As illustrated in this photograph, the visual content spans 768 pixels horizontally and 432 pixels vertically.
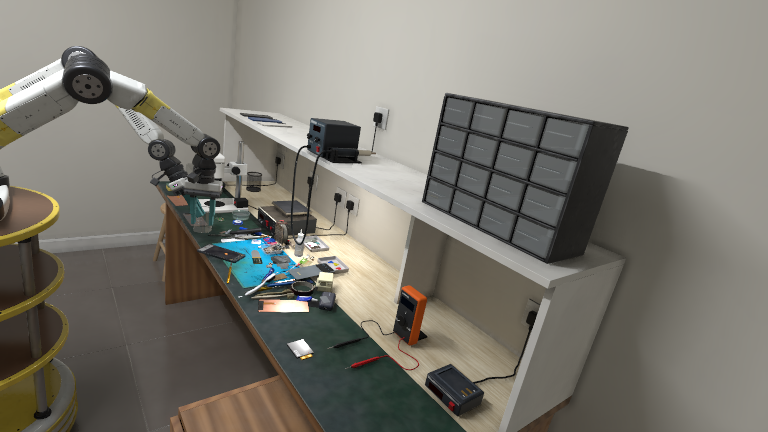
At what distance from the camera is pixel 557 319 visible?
2.872 ft

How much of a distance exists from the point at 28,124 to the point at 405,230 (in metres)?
1.19

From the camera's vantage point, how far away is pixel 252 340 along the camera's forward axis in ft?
7.45

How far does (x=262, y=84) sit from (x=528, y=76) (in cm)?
195.0

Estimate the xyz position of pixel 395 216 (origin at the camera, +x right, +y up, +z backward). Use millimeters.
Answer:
(47, -2, -1684)

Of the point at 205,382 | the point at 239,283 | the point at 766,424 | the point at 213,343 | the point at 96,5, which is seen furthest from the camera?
the point at 96,5

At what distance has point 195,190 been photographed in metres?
1.36

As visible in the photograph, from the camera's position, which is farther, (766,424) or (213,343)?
(213,343)

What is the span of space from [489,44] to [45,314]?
1.84m

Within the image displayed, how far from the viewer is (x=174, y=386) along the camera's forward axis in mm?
1873

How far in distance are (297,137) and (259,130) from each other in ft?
0.64

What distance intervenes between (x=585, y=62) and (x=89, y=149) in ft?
9.62

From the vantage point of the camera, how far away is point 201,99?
2.98 m

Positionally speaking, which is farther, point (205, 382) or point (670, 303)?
point (205, 382)

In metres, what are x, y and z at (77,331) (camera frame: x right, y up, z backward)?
(-1.565, -0.590, -2.098)

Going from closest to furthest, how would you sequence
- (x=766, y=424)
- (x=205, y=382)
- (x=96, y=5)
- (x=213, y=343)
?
(x=766, y=424) < (x=205, y=382) < (x=213, y=343) < (x=96, y=5)

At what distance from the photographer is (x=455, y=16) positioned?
1.37 metres

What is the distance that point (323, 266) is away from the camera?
155.8 centimetres

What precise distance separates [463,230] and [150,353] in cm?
183.5

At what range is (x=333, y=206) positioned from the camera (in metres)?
2.06

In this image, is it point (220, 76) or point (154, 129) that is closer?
point (154, 129)

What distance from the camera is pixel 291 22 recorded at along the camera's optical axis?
2285 mm

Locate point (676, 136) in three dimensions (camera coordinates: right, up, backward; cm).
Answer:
(64.6, 17.6, -90.7)
